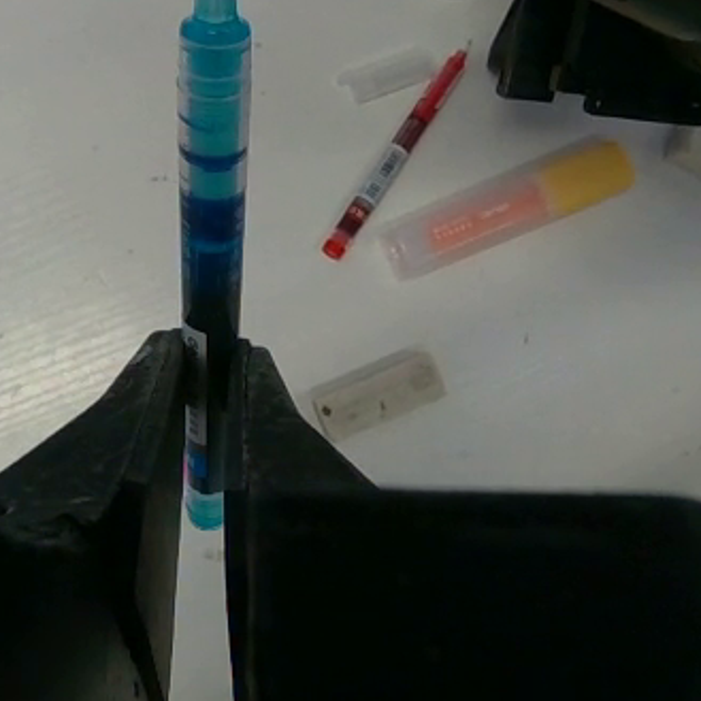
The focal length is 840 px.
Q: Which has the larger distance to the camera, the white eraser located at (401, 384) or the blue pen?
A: The white eraser
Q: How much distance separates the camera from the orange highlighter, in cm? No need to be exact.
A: 37 cm
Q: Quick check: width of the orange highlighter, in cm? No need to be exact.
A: 3 cm
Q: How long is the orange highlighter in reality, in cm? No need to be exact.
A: 12 cm
